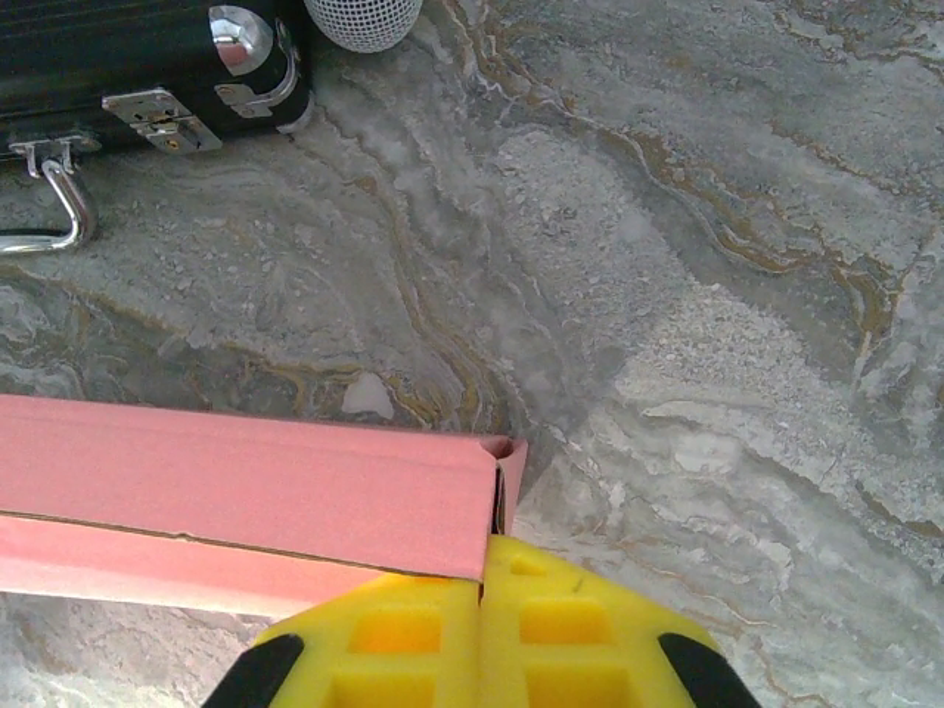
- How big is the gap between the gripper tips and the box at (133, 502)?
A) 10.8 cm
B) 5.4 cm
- B)
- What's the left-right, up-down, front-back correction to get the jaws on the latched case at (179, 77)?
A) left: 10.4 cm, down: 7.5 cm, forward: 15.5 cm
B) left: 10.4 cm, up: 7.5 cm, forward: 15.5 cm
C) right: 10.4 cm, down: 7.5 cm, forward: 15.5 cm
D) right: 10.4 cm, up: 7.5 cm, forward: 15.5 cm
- B)
